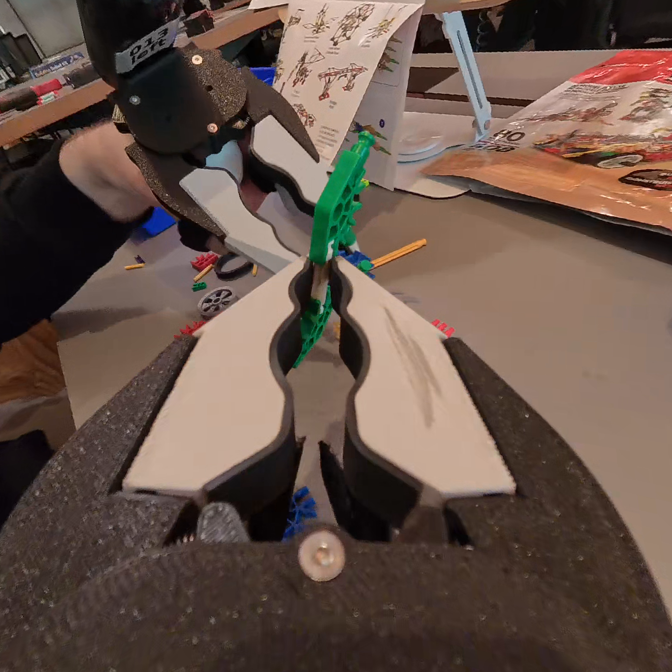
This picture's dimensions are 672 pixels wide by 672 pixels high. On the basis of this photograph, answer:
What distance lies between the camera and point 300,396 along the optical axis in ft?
0.902

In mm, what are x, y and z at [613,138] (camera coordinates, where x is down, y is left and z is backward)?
(-188, -259, -365)

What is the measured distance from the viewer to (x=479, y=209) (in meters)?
0.358

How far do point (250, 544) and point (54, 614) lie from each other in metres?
0.023

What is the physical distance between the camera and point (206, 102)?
21.2cm

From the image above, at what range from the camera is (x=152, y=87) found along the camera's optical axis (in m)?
0.207

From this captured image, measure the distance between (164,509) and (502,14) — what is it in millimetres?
2414

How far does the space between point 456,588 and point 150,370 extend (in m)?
0.069

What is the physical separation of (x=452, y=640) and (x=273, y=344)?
0.203ft

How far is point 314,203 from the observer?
0.226m

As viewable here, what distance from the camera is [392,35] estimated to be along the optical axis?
0.900 feet

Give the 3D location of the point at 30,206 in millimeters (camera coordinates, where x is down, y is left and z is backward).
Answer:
(-102, 238, -290)

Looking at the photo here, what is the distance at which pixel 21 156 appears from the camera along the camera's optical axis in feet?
5.900

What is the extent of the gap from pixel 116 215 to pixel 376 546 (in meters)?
0.342

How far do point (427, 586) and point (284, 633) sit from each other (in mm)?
18

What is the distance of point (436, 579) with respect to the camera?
0.172ft

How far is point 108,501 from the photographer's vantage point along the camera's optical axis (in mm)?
63

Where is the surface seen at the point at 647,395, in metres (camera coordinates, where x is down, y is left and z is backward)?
(0.030, -0.163, -0.217)
